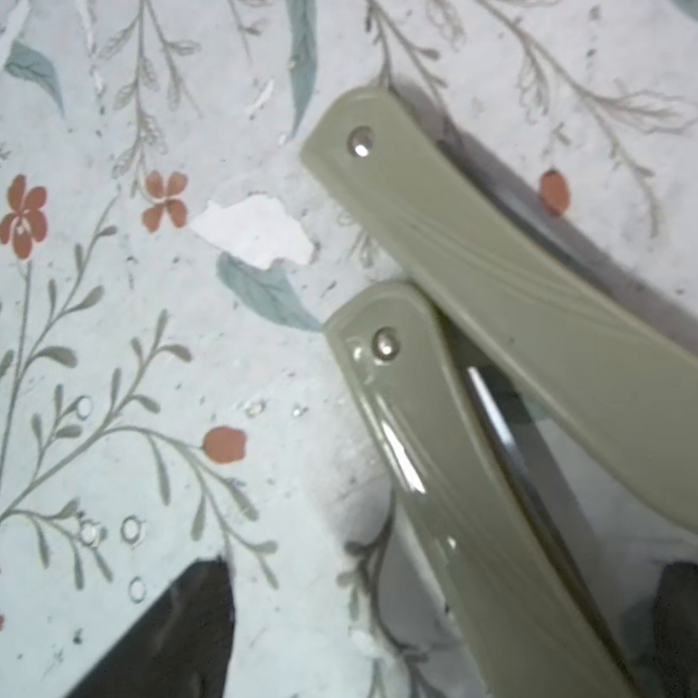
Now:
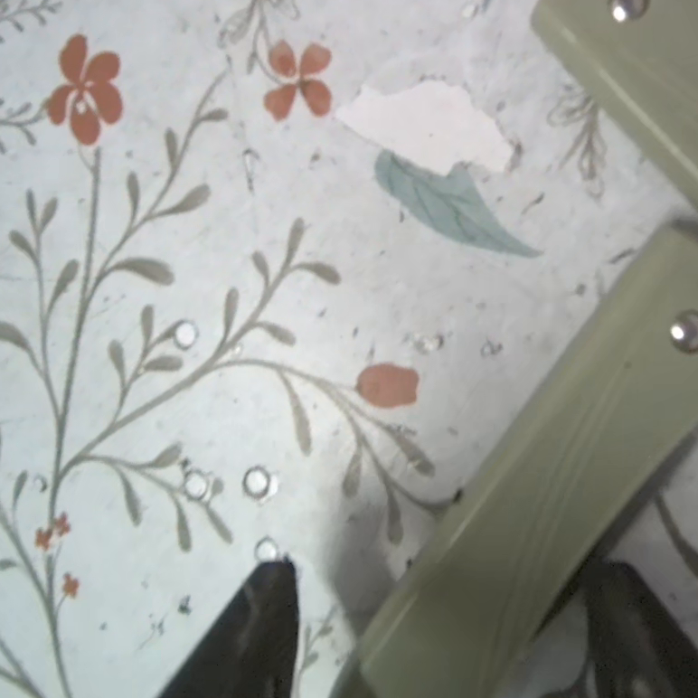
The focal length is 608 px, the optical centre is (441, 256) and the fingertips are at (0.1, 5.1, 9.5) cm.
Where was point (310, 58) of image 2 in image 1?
[173, 182]
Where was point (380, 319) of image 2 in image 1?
[219, 389]
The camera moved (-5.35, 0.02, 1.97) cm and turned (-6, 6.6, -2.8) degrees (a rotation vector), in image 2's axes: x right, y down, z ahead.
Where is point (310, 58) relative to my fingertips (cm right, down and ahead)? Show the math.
Same point in image 1: (173, 182)
Lens distortion: small
Corrected for the turn = (173, 182) rotated by (6, -6.6, 2.8) degrees = (84, 94)
Shift in x = 84 - 310 = -226 px
Pixels from centre = 84 - 441 = -357 px
Depth = (focal length × move right - pixels from centre × move ahead) / shift = (608 × (-5.35) - (-357) × 1.97) / (-226) = (-3252.8 - (-703.29)) / (-226) = -2549.51 / (-226) = 11.3 cm
Right of the camera ≈ -2.4 cm
Down from the camera ≈ -3.4 cm
From the fingertips = (right, down, depth) - fingertips = (-2.4, -3.4, 11.3) - (0.1, 5.1, 9.5) = (-2.5, -8.5, 1.8) cm
Is that point where the fingertips would close? no
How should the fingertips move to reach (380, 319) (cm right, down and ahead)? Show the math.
Same point in image 1: (219, 389)
Lens distortion: small
Corrected for the turn = (219, 389) rotated by (6, -6.6, 2.8) degrees = (135, 315)
Shift in x = 135 - 380 = -245 px
Pixels from centre = 135 - 441 = -306 px
Depth = (focal length × move right - pixels from centre × move ahead) / shift = (608 × (-5.35) - (-306) × 1.97) / (-245) = (-3252.8 - (-602.82)) / (-245) = -2649.98 / (-245) = 10.8 cm
Right of the camera = (x - centre x) × depth / focal length = (380 - 441) × 10.8 / 608 = -1.1 cm
Down from the camera = (y - centre y) × depth / focal length = (319 - 256) × 10.8 / 608 = 1.1 cm
From the fingertips = (right, down, depth) - fingertips = (-1.1, 1.1, 10.8) - (0.1, 5.1, 9.5) = (-1.2, -4.0, 1.3) cm
Is that point where the fingertips would close? no
